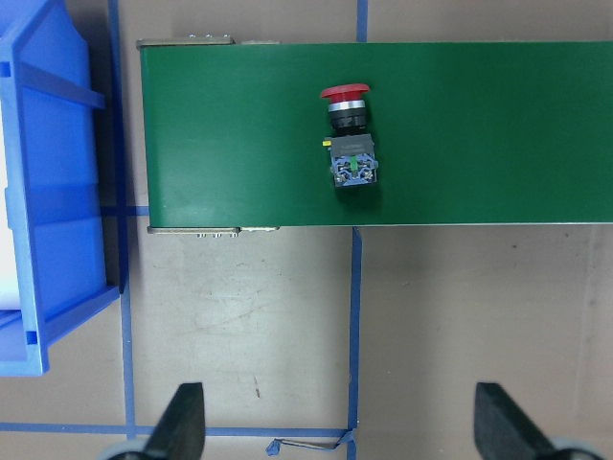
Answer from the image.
Query: Distance of point (201, 216) from camera < 170 mm?
Result: no
Query: Can you tell me whether point (420, 138) or point (374, 356) is closer to the camera? Reply in plain English.
Result: point (420, 138)
Query: how far away is point (352, 377) from point (85, 156)
Measure in mm. Reply in plain English.
Result: Roughly 346 mm.
Query: Which has the lower depth value, point (450, 220) or point (571, 342)? Reply in plain English.
Result: Point (450, 220) is in front.
Query: I'd like to know the distance between point (201, 216) and point (571, 342). Measure in mm. Reply in plain English.
Result: Estimated: 400 mm.
Query: How far back from the lens is point (352, 377) (mm)? Reply in plain English.
Result: The depth is 472 mm.
Query: Estimate how far from the lens point (85, 156) is. Measure in mm. Reply in plain English.
Result: Depth: 418 mm.
